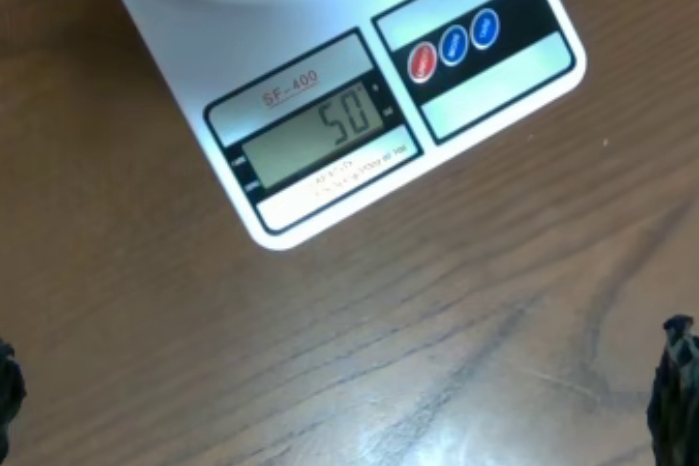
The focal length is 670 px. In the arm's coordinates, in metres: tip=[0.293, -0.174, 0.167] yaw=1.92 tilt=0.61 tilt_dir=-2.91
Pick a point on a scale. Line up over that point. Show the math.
Scale: at (356, 30)
Where the gripper would land: (300, 286)
Offset right in the picture ≈ 0.019 m
Offset up in the picture ≈ 0.098 m
Picture right, in the arm's axes = (cos(yaw), sin(yaw)) = (cos(1.92), sin(1.92)) = (-0.342, 0.940)
Picture up, in the arm's axes = (-sin(yaw), cos(yaw)) = (-0.940, -0.342)
Move = offset right × picture right + offset up × picture up = 0.019 × (-0.342, 0.940) + 0.098 × (-0.940, -0.342) = (-0.099, -0.016) m
Goal = tip + move = (0.293, -0.174) + (-0.099, -0.016) = (0.194, -0.190) m
Length of the move = √((-0.099)² + (-0.016)²) = 0.100 m
Lined up before the move (within 0.02 m)? 0.100 ≥ 0.02, so no
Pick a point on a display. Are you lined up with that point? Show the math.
Display: at (338, 123)
Where the gripper would land: (300, 286)
Offset right in the picture ≈ 0.012 m
Offset up in the picture ≈ 0.063 m
Picture right, in the arm's axes = (cos(yaw), sin(yaw)) = (cos(1.92), sin(1.92)) = (-0.342, 0.940)
Picture up, in the arm's axes = (-sin(yaw), cos(yaw)) = (-0.940, -0.342)
Move = offset right × picture right + offset up × picture up = 0.012 × (-0.342, 0.940) + 0.063 × (-0.940, -0.342) = (-0.063, -0.010) m
Goal = tip + move = (0.293, -0.174) + (-0.063, -0.010) = (0.230, -0.184) m
Length of the move = √((-0.063)² + (-0.010)²) = 0.064 m
Lined up (within 0.02 m)? 0.064 ≥ 0.02, so no
